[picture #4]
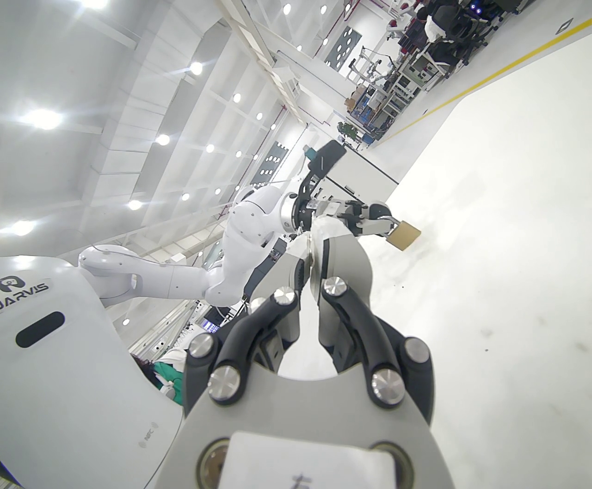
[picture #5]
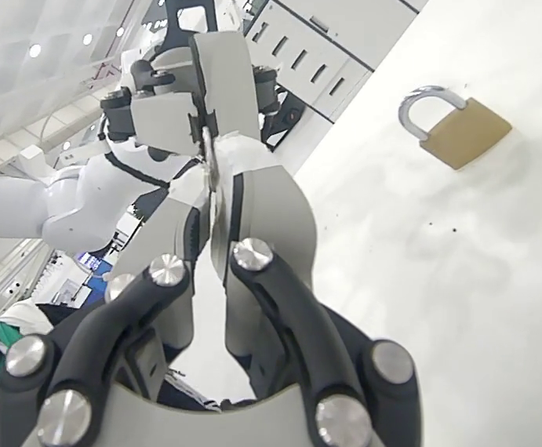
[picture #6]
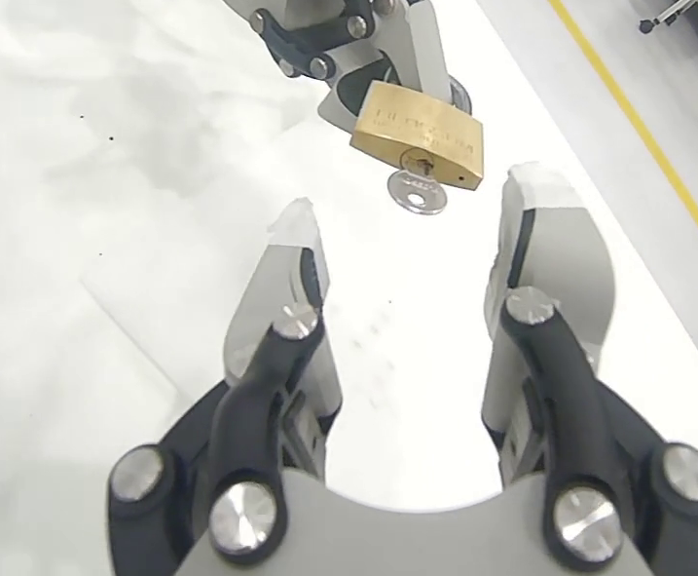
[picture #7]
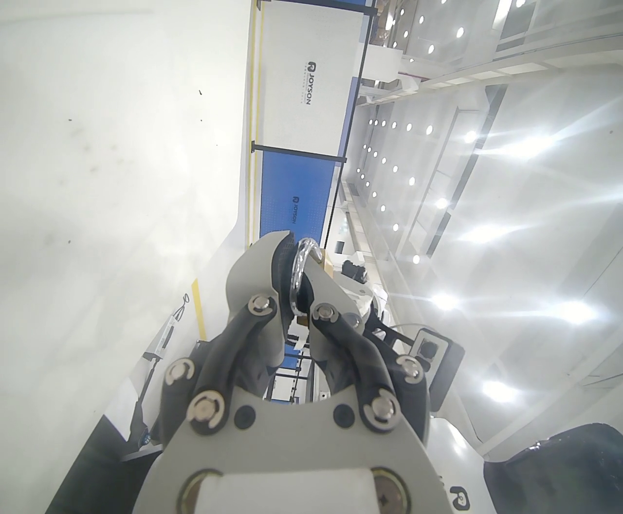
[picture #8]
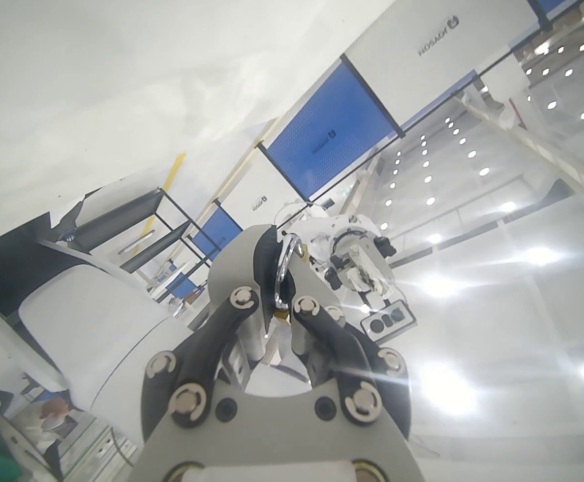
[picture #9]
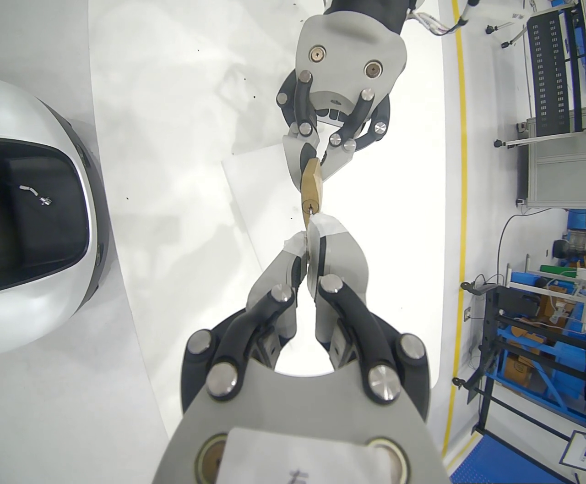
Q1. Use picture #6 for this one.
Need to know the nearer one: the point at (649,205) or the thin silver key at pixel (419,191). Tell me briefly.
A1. The closer one is the thin silver key at pixel (419,191).

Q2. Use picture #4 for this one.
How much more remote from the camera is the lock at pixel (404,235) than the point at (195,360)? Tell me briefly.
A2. The lock at pixel (404,235) is farther by 0.28m.

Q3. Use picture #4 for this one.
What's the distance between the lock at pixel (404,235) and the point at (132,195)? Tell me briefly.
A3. About 4.94m.

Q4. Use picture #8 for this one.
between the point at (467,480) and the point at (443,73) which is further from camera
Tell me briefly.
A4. The point at (467,480), it's more distant.

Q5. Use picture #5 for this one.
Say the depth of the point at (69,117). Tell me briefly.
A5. Estimated at 6.01m.

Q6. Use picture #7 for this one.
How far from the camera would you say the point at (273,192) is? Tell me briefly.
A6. Around 3.33m.

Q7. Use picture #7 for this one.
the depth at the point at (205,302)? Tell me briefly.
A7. Close to 2.30m.

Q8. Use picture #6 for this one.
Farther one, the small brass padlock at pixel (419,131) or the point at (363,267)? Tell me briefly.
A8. The point at (363,267) is deeper.

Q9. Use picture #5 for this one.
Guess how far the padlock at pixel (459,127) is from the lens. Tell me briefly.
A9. Its depth is about 0.27m.

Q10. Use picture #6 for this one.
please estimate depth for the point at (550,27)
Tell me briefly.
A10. Its depth is about 1.84m.

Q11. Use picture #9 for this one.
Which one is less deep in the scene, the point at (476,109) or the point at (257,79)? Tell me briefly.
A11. The point at (257,79), by the look of it.

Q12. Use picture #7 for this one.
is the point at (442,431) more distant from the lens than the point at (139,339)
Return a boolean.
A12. true

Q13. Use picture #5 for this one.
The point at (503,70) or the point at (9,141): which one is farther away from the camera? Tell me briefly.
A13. The point at (9,141) is deeper.

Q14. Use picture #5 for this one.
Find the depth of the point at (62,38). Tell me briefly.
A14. Estimated at 4.96m.

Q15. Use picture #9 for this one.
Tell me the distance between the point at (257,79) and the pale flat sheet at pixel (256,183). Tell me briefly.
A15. Roughly 0.14m.

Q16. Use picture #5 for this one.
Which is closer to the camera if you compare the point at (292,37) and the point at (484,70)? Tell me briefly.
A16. The point at (484,70), it seems.

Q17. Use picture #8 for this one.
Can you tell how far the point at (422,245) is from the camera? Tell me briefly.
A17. About 5.70m.

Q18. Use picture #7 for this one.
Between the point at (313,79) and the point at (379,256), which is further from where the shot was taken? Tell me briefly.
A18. The point at (379,256) is the farther one.

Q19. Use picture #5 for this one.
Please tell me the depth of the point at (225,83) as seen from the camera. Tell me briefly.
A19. Somewhere near 0.16m.

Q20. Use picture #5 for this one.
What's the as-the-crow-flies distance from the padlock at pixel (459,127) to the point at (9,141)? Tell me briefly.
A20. Roughly 6.62m.

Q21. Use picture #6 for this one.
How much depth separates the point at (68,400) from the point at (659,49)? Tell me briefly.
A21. About 1.89m further away.

